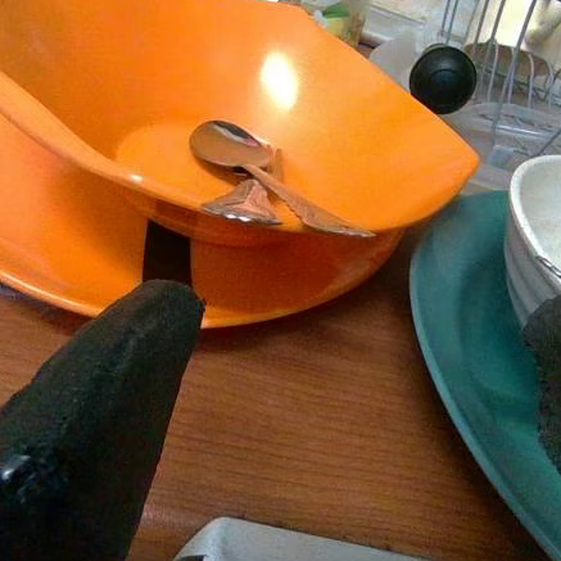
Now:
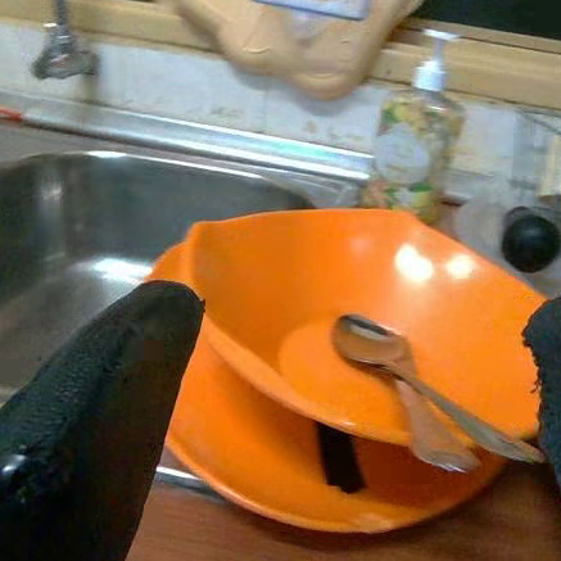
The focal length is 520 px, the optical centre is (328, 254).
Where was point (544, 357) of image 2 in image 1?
on the gripper
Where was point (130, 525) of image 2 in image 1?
on the gripper
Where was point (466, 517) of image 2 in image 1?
[307, 331]
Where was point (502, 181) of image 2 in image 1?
[432, 30]
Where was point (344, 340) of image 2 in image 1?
[204, 143]
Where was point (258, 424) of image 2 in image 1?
[70, 213]
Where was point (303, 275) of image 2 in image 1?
[162, 63]
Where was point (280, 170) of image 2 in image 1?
out of view
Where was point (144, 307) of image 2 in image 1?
on the gripper
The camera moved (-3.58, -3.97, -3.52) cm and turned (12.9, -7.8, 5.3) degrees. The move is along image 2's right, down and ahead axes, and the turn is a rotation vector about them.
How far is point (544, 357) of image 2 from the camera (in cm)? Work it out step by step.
In image 1: it moves with the camera, so can't triangulate
Depth ≈ 9.0 cm
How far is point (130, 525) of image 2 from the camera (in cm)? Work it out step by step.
In image 1: it moves with the camera, so can't triangulate
Depth ≈ 7.4 cm
